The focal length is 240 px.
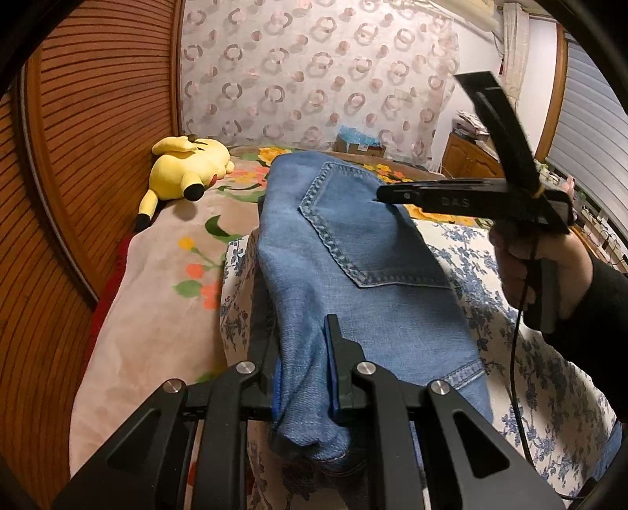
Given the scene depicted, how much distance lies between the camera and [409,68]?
127.3cm

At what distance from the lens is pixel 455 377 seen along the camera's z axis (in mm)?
110

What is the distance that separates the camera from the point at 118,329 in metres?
0.36

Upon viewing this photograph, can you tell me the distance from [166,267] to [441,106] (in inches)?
84.58

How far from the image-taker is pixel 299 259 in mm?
142

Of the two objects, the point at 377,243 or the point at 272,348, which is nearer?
the point at 272,348

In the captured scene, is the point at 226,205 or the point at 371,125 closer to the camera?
the point at 226,205

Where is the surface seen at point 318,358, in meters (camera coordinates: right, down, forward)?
(0.004, 0.038, 0.091)

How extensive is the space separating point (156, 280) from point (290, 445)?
0.49m

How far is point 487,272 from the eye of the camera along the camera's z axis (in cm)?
24.2

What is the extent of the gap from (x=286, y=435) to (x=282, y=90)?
1.86 meters

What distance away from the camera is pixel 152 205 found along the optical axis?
595 mm

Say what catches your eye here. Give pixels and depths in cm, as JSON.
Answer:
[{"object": "jeans", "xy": [353, 267], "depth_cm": 15.6}, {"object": "yellow plush toy", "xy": [188, 169], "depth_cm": 59.5}, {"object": "bed", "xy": [157, 298], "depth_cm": 42.0}]

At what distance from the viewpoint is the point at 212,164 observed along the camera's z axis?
71.8cm

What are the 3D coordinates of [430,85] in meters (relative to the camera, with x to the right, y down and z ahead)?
(0.973, -1.398, 1.348)

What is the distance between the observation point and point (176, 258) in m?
0.47

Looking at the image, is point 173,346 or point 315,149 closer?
point 173,346

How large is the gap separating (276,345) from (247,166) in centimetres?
96.1
